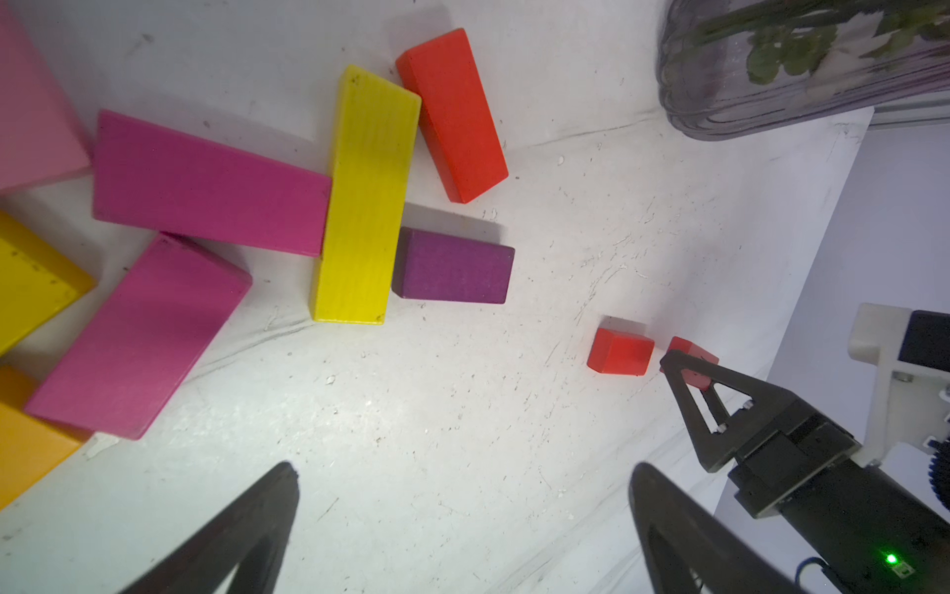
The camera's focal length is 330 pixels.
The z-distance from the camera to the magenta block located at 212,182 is 10.3 cm.
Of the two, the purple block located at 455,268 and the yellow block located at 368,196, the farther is the purple block.
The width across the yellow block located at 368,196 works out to 2.8 cm.
